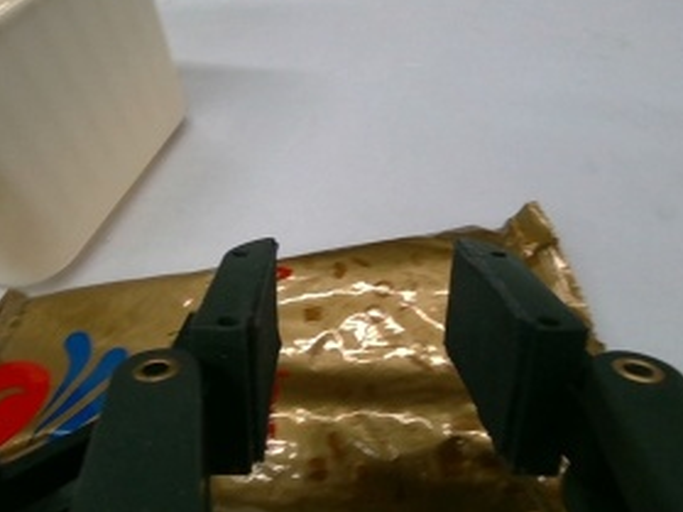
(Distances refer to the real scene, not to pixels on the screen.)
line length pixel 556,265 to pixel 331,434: 78 millimeters
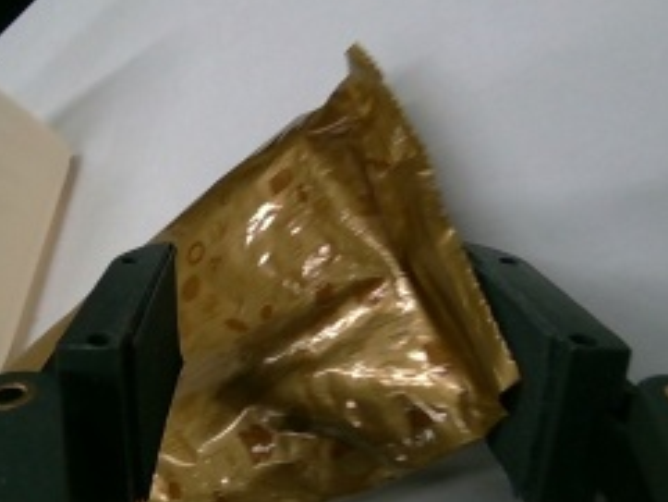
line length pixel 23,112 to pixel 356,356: 222 millimeters
